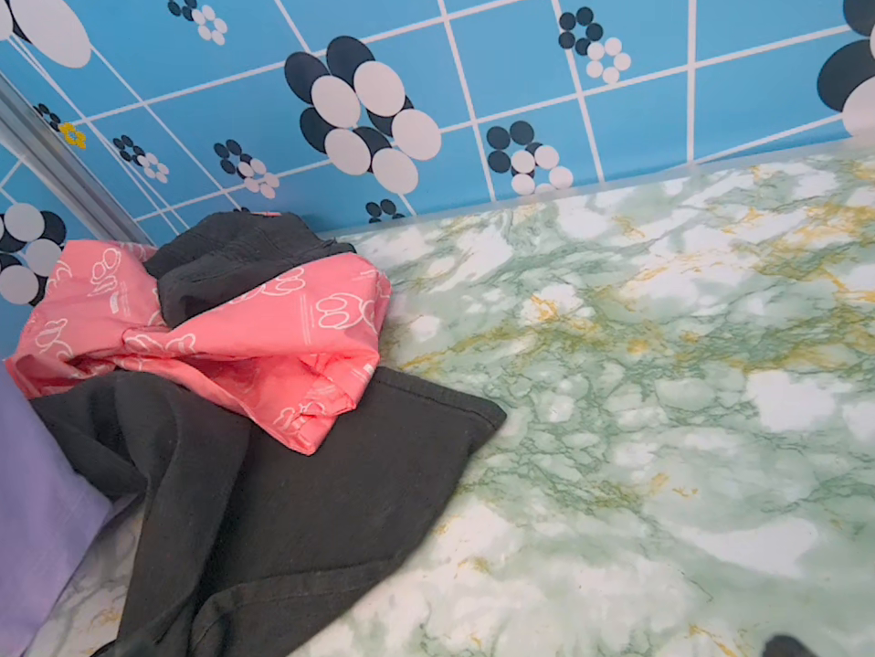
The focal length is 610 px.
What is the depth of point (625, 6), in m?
0.492
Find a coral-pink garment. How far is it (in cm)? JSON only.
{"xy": [276, 355], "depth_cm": 55.7}
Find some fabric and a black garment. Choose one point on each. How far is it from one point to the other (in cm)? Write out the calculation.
Fabric: at (276, 531), depth ≈ 45.4 cm
Black garment: at (239, 249), depth ≈ 64.3 cm
Difference in the image plane ≈ 23.5 cm
Depth difference = 64.3 − 45.4 = 18.9 cm
Total distance = √(difference in the image plane² + depth difference²) = √(23.5² + 18.9²) = 30.2 cm
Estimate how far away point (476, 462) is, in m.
0.424
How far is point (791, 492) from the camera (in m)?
0.326
